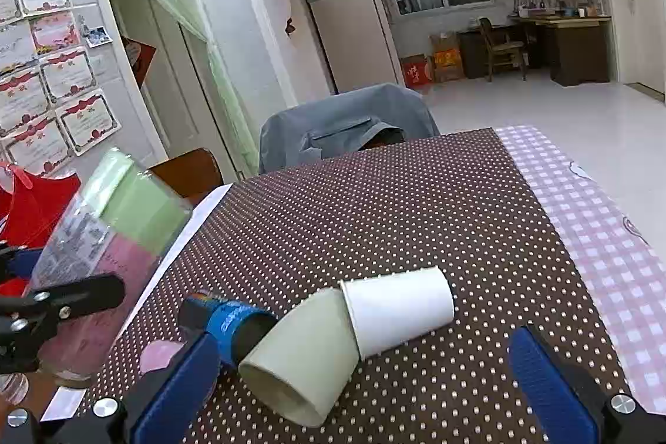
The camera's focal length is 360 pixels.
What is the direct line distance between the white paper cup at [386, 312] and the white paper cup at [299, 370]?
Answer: ~85 mm
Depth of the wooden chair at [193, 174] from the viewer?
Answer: ~1012 mm
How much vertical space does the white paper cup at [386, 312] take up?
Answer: ~67 mm
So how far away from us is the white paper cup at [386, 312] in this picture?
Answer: ~287 mm
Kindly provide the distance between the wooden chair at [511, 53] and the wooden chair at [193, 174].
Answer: ~4250 mm
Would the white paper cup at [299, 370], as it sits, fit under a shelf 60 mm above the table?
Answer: no
